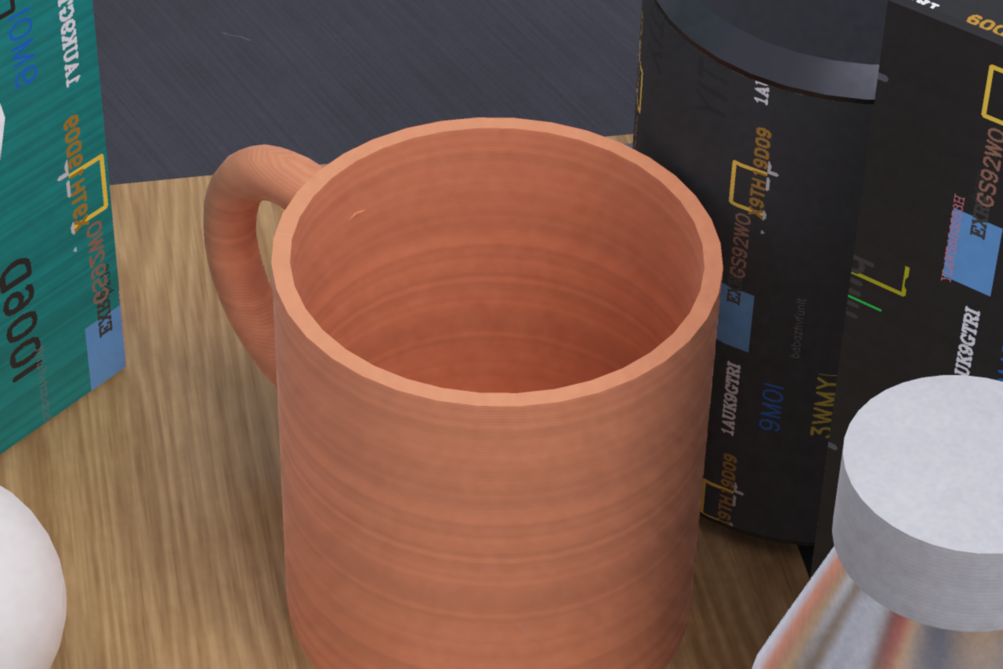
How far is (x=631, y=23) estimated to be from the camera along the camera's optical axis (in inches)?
25.38

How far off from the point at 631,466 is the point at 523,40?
21.2 centimetres

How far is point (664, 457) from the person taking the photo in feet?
1.487

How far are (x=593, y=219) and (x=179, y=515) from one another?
99 millimetres

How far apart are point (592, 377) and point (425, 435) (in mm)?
83

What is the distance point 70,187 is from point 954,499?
9.30 inches

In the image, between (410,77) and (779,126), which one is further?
(410,77)

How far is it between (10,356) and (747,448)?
5.44 inches

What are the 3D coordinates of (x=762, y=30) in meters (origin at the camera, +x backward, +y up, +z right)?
(-0.452, 0.049, 0.042)

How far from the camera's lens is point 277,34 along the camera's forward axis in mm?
638

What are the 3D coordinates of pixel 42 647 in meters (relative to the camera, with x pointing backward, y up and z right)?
(-0.462, -0.052, -0.076)

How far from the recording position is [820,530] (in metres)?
0.424

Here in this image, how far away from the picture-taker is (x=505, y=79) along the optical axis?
24.70 inches

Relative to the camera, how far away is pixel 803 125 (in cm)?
45.1

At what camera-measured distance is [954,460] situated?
0.326 metres

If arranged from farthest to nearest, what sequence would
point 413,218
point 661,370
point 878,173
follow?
1. point 413,218
2. point 661,370
3. point 878,173

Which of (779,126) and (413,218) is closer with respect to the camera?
(779,126)

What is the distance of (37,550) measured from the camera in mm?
463

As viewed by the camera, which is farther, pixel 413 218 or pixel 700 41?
pixel 413 218

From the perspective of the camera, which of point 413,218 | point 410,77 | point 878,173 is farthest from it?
point 410,77

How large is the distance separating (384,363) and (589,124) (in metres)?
0.124

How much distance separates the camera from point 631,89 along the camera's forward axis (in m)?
0.625

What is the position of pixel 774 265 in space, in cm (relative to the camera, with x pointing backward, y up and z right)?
(-47.2, 1.2, 4.6)
